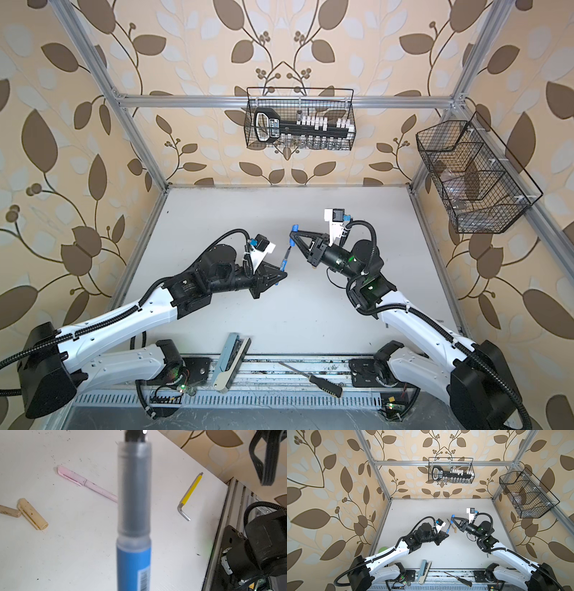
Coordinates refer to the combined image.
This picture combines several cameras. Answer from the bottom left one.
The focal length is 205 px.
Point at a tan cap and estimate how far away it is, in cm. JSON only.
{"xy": [32, 514], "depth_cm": 32.0}
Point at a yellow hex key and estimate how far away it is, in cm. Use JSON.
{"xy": [188, 495], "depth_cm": 50.5}
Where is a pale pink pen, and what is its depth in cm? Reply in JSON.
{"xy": [87, 483], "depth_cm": 39.9}
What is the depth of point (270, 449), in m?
0.13
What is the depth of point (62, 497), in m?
0.37
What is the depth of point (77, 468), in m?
0.42
